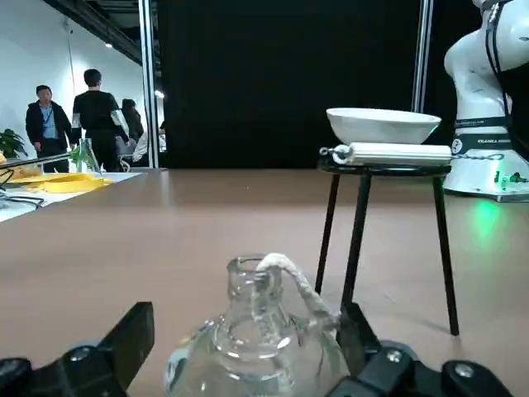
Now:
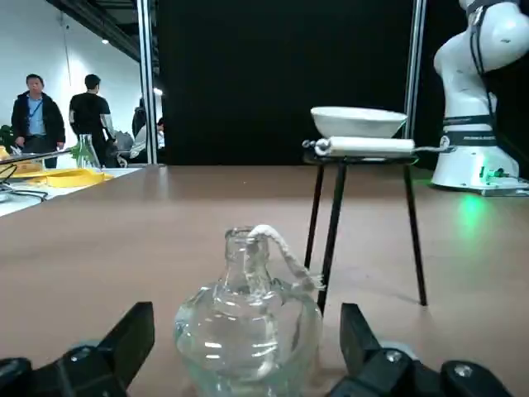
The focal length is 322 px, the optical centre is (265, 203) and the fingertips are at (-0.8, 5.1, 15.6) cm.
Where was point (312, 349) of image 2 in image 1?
out of view
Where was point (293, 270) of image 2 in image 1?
[311, 309]
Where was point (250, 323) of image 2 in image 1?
[259, 382]
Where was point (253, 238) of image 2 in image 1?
[264, 273]
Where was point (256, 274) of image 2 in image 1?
[267, 315]
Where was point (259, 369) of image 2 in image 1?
out of view
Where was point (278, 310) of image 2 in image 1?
[295, 360]
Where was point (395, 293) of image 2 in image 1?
[423, 319]
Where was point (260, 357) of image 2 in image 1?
out of view
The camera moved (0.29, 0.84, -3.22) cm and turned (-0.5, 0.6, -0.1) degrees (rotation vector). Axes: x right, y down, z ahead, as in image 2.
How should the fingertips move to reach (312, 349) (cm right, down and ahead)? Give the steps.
In image 1: out of view, so can't triangulate
Depth: about 16.9 cm
Right of the camera = (x - centre x) * depth / focal length = (312 - 265) * 16.9 / 322 = 2.5 cm
Down from the camera = (y - centre y) * depth / focal length = (349 - 203) * 16.9 / 322 = 7.7 cm
From the fingertips = (right, down, depth) - fingertips = (2.5, 7.7, 16.9) - (-0.8, 5.1, 15.6) = (3.3, 2.6, 1.3) cm
Between the fingers? no
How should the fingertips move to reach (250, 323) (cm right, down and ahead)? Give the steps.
In image 1: (259, 382)
Lens distortion: small
Without the rotation = (259, 382) rotated by (0.5, -0.6, 0.1) degrees = (255, 378)
Parallax in y = 378 - 323 = 55 px
Pixels from centre = 378 - 203 = 175 px
Depth = (focal length * move down - pixels from centre * move ahead) / parallax = (322 * 0.84 - 175 * (-3.22)) / 55 = (270.48 - (-563.5)) / 55 = 833.98 / 55 = 15.2 cm
Right of the camera = (x - centre x) * depth / focal length = (250 - 265) * 15.2 / 322 = -0.7 cm
Down from the camera = (y - centre y) * depth / focal length = (323 - 203) * 15.2 / 322 = 5.7 cm
From the fingertips = (right, down, depth) - fingertips = (-0.7, 5.7, 15.2) - (-0.8, 5.1, 15.6) = (0.1, 0.6, -0.4) cm
Between the fingers? yes
